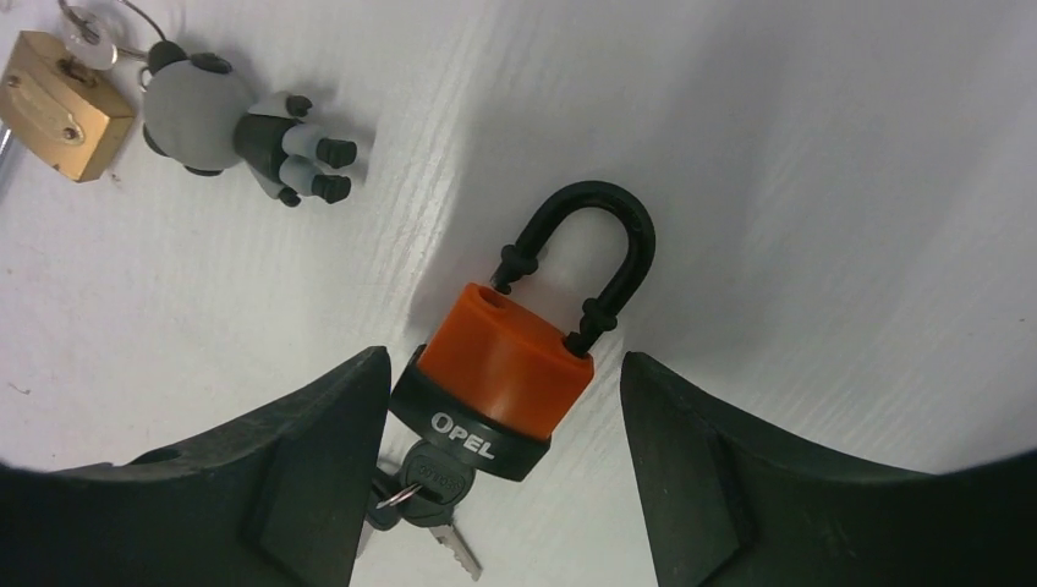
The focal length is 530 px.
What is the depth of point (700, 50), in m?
0.119
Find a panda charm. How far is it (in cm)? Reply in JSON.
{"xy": [202, 116], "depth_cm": 13.2}
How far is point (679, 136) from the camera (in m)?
0.127
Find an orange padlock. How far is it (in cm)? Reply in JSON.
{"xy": [508, 368], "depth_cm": 13.8}
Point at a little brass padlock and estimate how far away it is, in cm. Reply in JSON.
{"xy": [62, 103], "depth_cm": 13.9}
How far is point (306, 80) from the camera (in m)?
0.137
